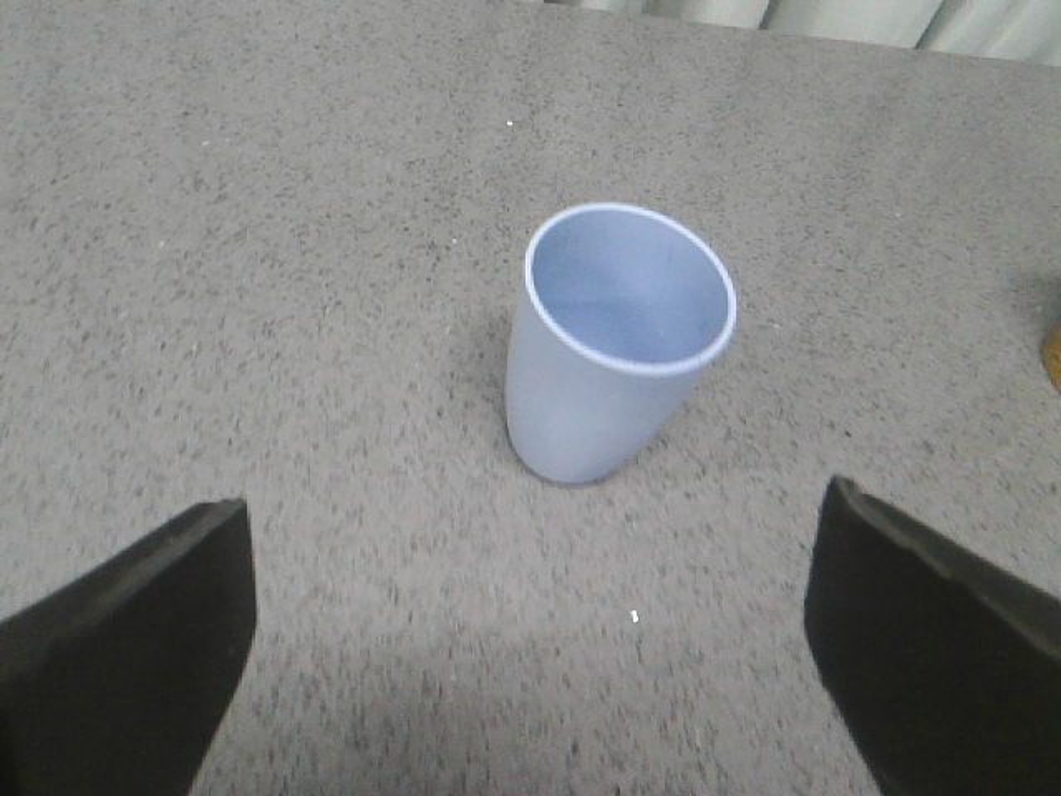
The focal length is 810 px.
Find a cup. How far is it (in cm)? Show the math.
Location: (627, 299)
Endpoints: (594, 480), (645, 209)
Size in the image = sqrt((645 - 594)**2 + (480 - 209)**2) = 276 px
True size ~ 11.4 cm
Depth = focal length * true size / size in the image = 810 * 11.4 / 276 = 33.5 cm
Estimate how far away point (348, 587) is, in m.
0.310
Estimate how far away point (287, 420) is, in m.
0.346
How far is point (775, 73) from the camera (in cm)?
58.5
